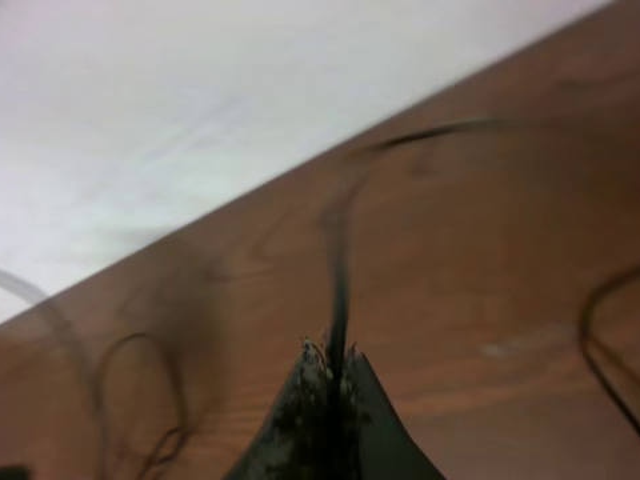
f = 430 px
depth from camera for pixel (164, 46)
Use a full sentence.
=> Along the camera's viewing axis, pixel (164, 46) is 43 cm out.
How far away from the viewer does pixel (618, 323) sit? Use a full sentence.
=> The camera is separated from pixel (618, 323) by 34 cm.
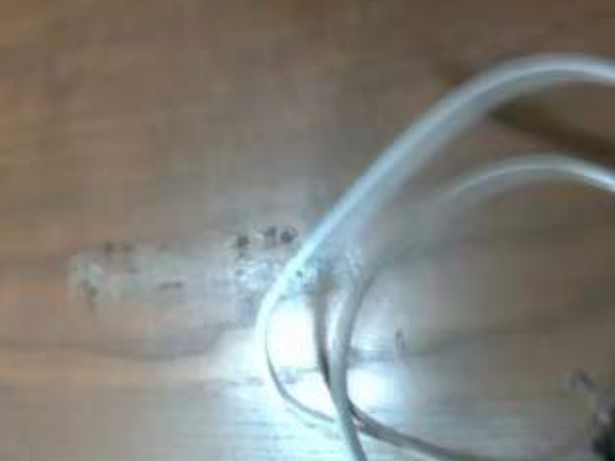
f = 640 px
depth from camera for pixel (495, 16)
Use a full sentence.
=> Along the camera's viewing axis, pixel (495, 16) is 14 cm out.
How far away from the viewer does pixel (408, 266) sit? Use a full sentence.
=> The camera is separated from pixel (408, 266) by 16 cm.
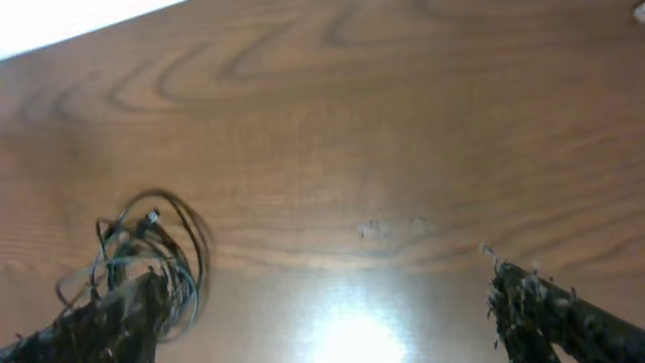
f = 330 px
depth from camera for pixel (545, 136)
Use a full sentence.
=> Along the camera's viewing axis, pixel (545, 136) is 30 cm out.
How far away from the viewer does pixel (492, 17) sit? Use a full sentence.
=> The camera is separated from pixel (492, 17) by 31 cm.
